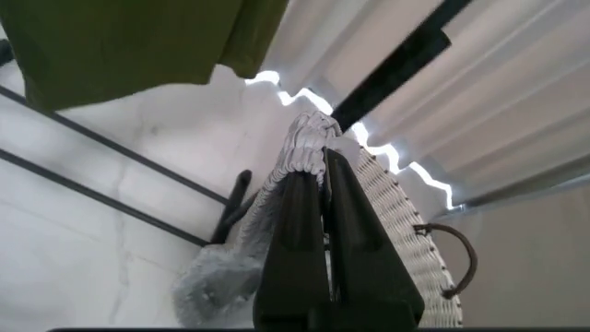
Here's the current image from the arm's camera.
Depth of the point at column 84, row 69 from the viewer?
40.7 cm
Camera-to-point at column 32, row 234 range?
66.2 cm
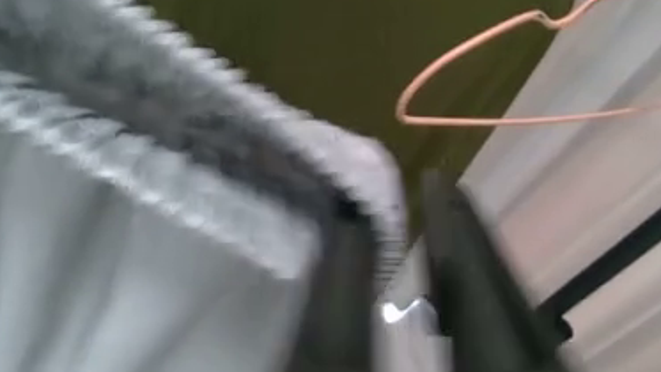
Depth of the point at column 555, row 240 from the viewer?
128.4 cm
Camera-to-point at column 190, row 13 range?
40.4 cm
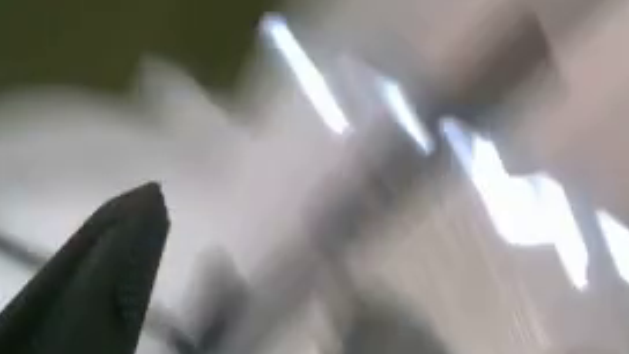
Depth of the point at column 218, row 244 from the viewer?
115.6 cm
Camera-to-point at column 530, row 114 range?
143.1 cm
